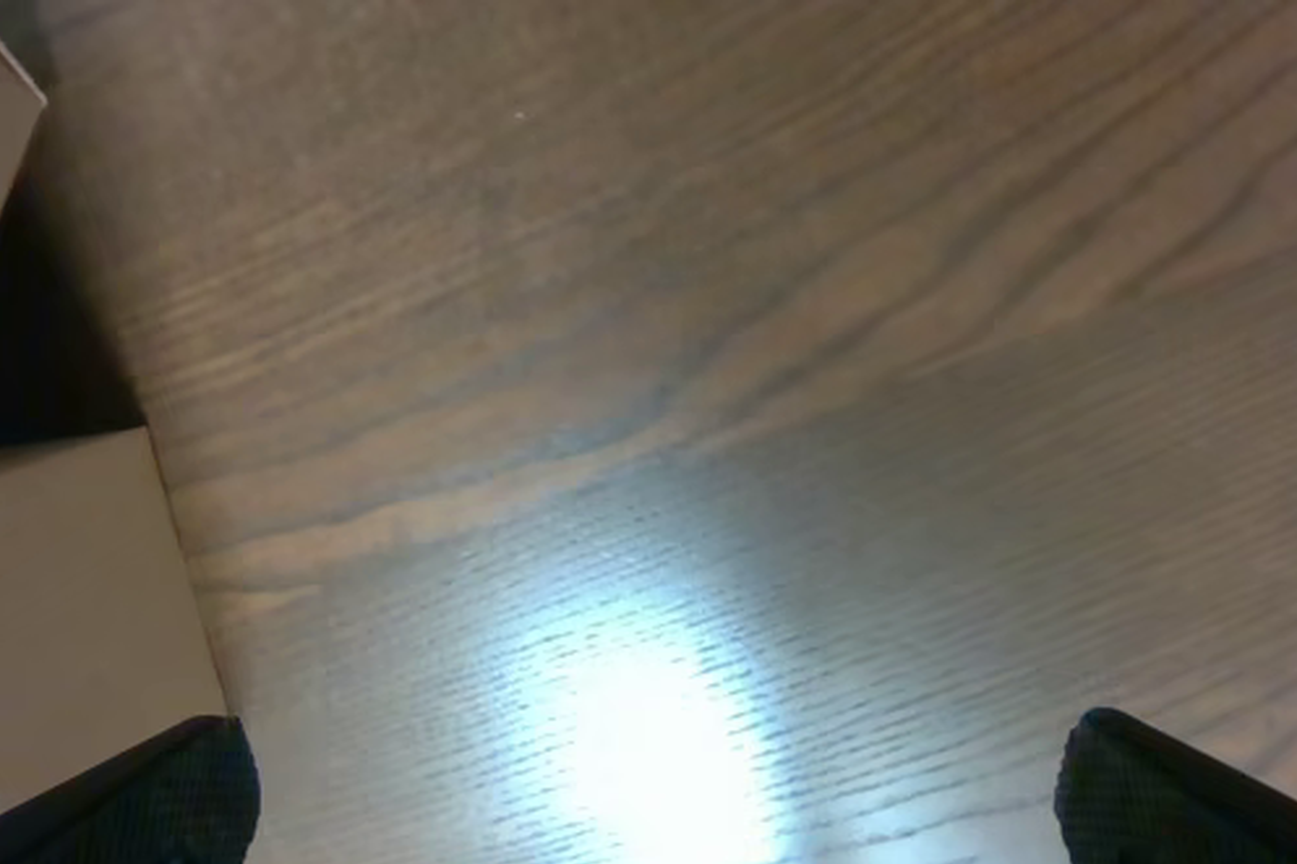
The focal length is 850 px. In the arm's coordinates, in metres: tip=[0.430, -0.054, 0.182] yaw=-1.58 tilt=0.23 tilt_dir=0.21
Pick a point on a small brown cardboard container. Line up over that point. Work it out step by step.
Small brown cardboard container: pixel (24, 546)
Where the gripper would land: (684, 451)
Gap right in the image ≈ -0.182 m
Gap up in the image ≈ -0.018 m
Image right, in the arm's axes = (cos(yaw), sin(yaw)) = (cos(-1.58), sin(-1.58)) = (-0.009, -1.000)
Image up, in the arm's axes = (-sin(yaw), cos(yaw)) = (1.000, -0.009)
Move = gap right × image right + gap up × image up = -0.182 × (-0.009, -1.000) + (-0.018) × (1.000, -0.009) = (-0.016, 0.182) m
New position = tip + move = (0.430, -0.054) + (-0.016, 0.182) = (0.414, 0.128) m
Length of the move = √((-0.016)² + 0.182²) = 0.183 m
Lined up before the move (within 0.02 m)? 0.183 ≥ 0.02, so no
